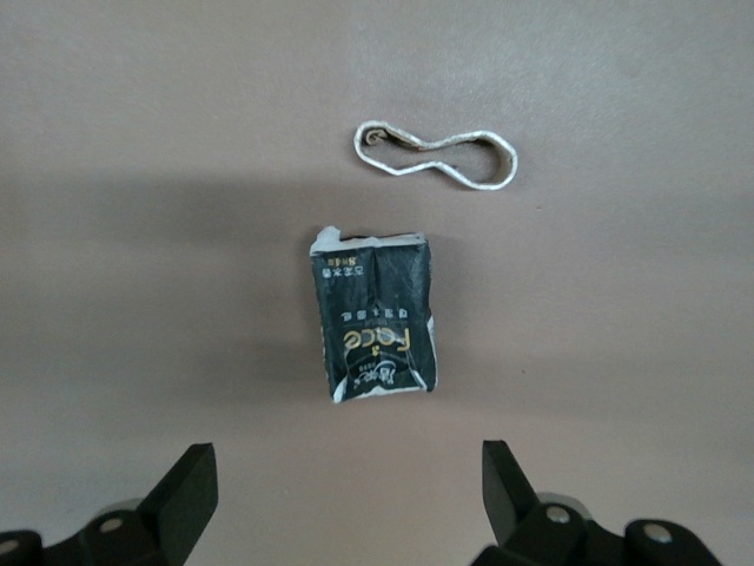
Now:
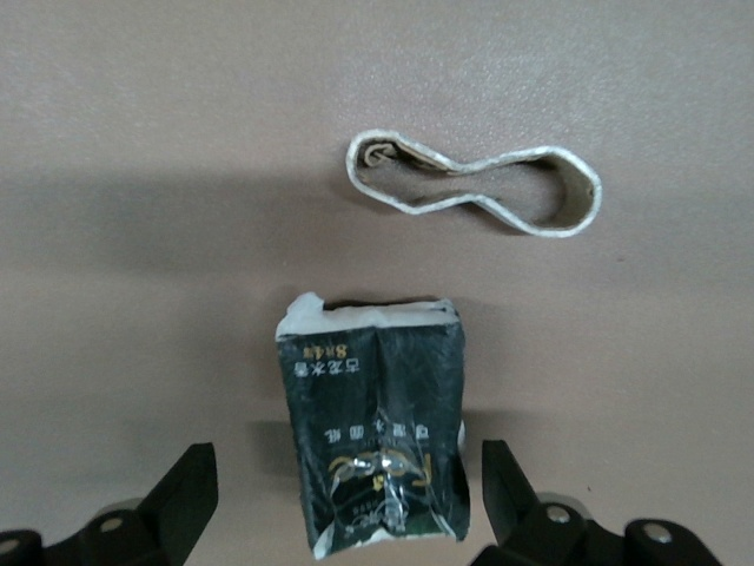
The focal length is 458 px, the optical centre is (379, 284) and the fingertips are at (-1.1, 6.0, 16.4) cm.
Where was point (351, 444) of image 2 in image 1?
[358, 323]
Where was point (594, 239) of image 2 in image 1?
[520, 193]
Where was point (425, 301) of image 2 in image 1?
[407, 234]
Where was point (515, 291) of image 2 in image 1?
[467, 229]
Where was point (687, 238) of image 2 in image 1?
[582, 193]
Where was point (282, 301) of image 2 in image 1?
[312, 235]
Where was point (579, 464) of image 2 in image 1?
[515, 352]
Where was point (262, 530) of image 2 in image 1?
[297, 398]
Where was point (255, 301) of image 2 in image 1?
[293, 236]
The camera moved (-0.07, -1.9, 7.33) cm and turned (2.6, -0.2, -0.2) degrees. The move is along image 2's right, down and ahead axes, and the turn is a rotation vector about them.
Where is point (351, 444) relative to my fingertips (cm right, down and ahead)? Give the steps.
Match in image 1: (358, 323)
Lens distortion: small
With the camera's turn undone = (358, 323) rotated by (-2.6, 0.2, 0.2) degrees = (359, 344)
Shift in y = 344 - 444 = -100 px
Pixels from centre = 344 - 284 = 60 px
Depth = (focal length * move down - pixels from centre * move ahead) / shift = (458 * (-1.9) - 60 * 7.33) / (-100) = (-870.2 - 439.8) / (-100) = -1310 / (-100) = 13.1 cm
Right of the camera = (x - centre x) * depth / focal length = (351 - 379) * 13.1 / 458 = -0.8 cm
Down from the camera = (y - centre y) * depth / focal length = (444 - 284) * 13.1 / 458 = 4.6 cm
From the fingertips = (right, down, depth) - fingertips = (-0.8, 4.6, 13.1) - (-1.1, 6.0, 16.4) = (0.3, -1.4, -3.3) cm
Between the fingers? maybe
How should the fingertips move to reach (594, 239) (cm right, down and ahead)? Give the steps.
Match in image 1: (520, 193)
Lens distortion: small
With the camera's turn undone = (520, 193) rotated by (-2.6, 0.2, 0.2) degrees = (521, 215)
Shift in x = 521 - 594 = -73 px
Pixels from centre = 521 - 379 = 142 px
Depth = (focal length * move right - pixels from centre * move ahead) / shift = (458 * (-0.07) - 142 * 7.33) / (-73) = (-32.06 - 1040.86) / (-73) = -1072.92 / (-73) = 14.7 cm
Right of the camera = (x - centre x) * depth / focal length = (594 - 379) * 14.7 / 458 = 6.9 cm
Down from the camera = (y - centre y) * depth / focal length = (239 - 284) * 14.7 / 458 = -1.4 cm
From the fingertips = (right, down, depth) - fingertips = (6.9, -1.4, 14.7) - (-1.1, 6.0, 16.4) = (8.0, -7.4, -1.7) cm
Between the fingers? no
